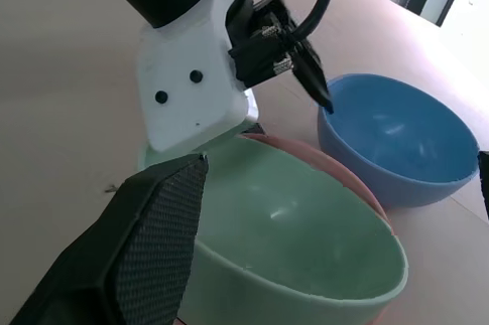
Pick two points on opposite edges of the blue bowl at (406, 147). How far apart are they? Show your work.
Physical span: about 12.6 cm
Edges: (332, 80), (454, 191)
Apparent span = sqrt((454 - 332)^2 + (191 - 80)^2) = 165 px
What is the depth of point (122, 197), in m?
0.073
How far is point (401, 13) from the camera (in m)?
0.726
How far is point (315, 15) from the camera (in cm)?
20.1
